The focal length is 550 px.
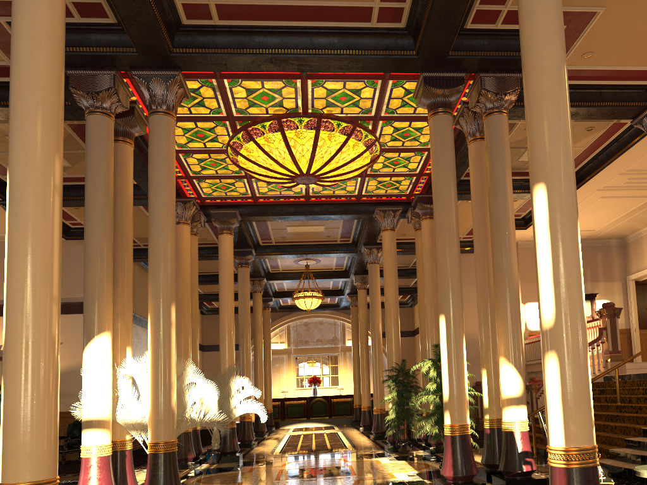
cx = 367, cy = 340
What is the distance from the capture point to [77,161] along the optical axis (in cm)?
1073

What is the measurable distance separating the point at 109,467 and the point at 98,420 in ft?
2.08

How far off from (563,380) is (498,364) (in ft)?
12.0

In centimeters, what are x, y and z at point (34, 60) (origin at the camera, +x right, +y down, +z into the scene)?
(-243, -202, 397)

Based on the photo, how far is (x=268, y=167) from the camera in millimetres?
10290

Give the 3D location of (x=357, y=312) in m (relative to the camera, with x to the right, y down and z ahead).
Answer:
(-0.45, -1.27, 24.93)

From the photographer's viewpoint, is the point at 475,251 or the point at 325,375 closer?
the point at 475,251

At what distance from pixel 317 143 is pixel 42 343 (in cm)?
693

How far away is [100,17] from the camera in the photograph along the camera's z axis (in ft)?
22.3

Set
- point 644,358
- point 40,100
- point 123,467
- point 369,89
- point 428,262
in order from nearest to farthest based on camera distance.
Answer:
point 40,100, point 123,467, point 369,89, point 428,262, point 644,358

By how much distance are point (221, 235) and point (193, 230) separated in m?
0.66

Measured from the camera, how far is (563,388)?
4117 millimetres

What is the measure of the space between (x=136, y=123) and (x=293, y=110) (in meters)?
2.49

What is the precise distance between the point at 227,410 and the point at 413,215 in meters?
6.33

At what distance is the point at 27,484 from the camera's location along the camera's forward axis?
12.1 feet

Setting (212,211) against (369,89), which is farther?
(212,211)

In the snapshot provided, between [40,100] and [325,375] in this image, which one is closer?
[40,100]

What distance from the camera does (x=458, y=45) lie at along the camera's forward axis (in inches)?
294

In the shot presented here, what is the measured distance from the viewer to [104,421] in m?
7.08

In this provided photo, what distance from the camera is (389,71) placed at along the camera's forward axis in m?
7.74

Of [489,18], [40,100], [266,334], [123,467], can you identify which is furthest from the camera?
[266,334]

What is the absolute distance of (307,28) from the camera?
7162mm

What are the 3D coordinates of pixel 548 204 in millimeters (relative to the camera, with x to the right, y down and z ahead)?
(1394, -1057, 4268)
